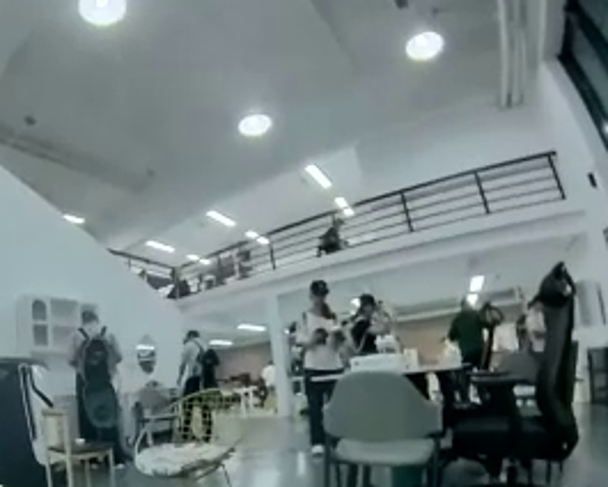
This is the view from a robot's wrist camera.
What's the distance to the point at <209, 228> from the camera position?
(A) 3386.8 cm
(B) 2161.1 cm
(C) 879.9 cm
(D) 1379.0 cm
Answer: (C) 879.9 cm
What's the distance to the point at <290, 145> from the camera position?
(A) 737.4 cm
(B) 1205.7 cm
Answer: (A) 737.4 cm
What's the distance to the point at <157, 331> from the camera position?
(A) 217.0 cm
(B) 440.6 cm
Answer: (B) 440.6 cm
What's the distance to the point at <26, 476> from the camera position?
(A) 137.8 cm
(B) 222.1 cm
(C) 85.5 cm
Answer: (A) 137.8 cm
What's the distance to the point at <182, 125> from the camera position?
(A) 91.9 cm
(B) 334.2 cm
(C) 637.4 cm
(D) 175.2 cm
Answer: (C) 637.4 cm
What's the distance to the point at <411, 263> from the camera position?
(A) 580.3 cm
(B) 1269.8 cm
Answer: (A) 580.3 cm
